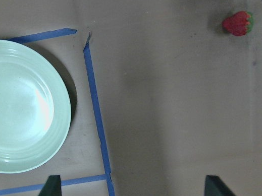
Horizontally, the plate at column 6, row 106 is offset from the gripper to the left.
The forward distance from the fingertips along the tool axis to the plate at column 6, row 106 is 203 millimeters.
